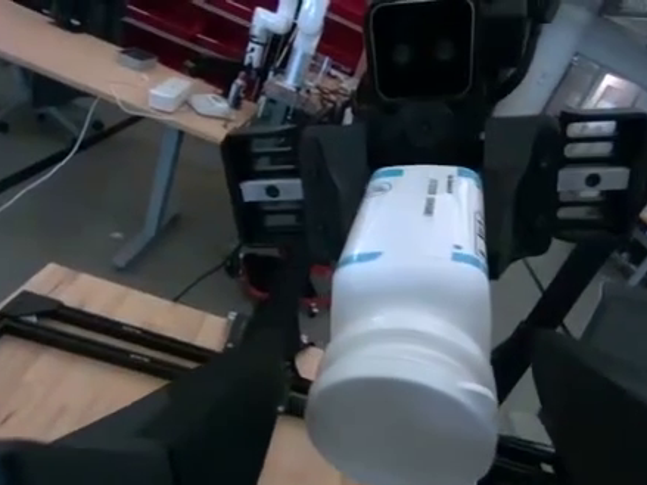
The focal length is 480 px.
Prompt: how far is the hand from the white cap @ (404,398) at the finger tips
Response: The Euclidean distance from the gripper fingertips to the white cap @ (404,398) is 20mm.

